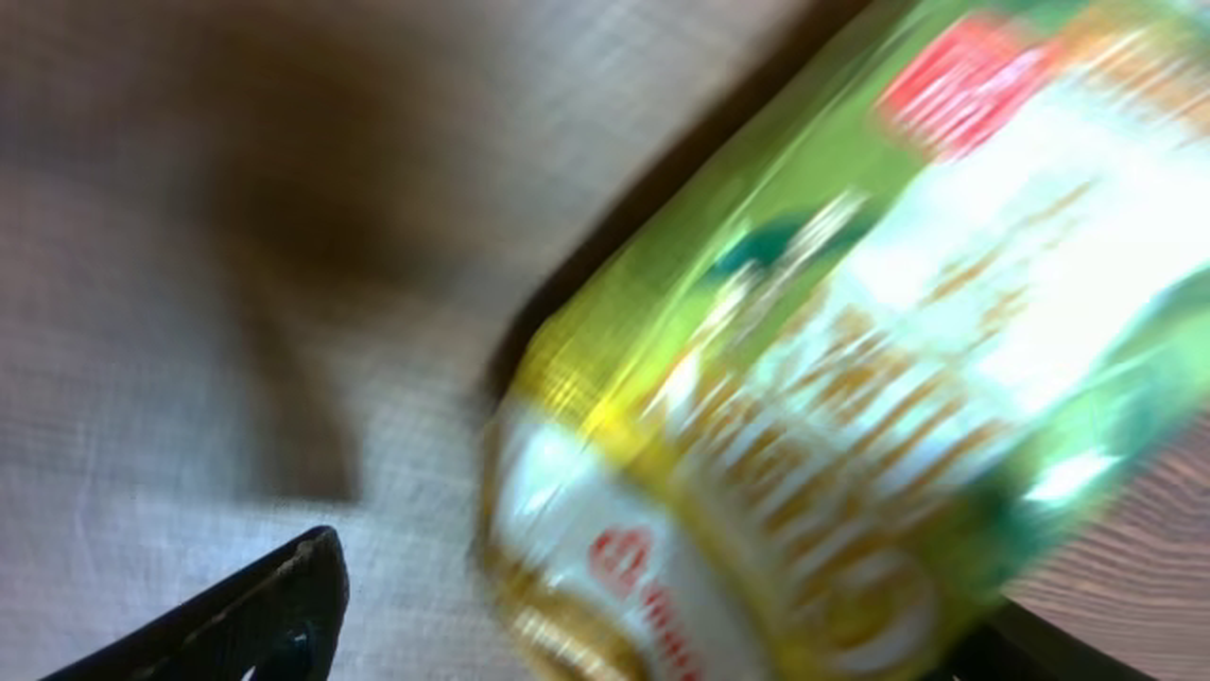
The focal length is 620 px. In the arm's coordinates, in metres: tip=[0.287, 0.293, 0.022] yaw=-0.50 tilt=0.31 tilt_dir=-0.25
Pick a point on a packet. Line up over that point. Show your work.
Packet: at (846, 390)
Spot straight below the gripper: (598, 563)
Gap right in the image ≈ 0.026 m
Gap up in the image ≈ 0.034 m
Image right, in the arm's axes = (cos(yaw), sin(yaw)) = (cos(-0.50), sin(-0.50)) = (0.878, -0.479)
Image up, in the arm's axes = (-sin(yaw), cos(yaw)) = (0.479, 0.878)
Move = gap right · image right + gap up · image up = 0.026 · (0.878, -0.479) + 0.034 · (0.479, 0.878) = (0.039, 0.017) m
Goal = tip + move = (0.287, 0.293) + (0.039, 0.017) = (0.326, 0.310) m
Distance to move = √(0.039² + 0.017²) = 0.043 m
Already lined up (within 0.02 m)? 0.043 ≥ 0.02, so no
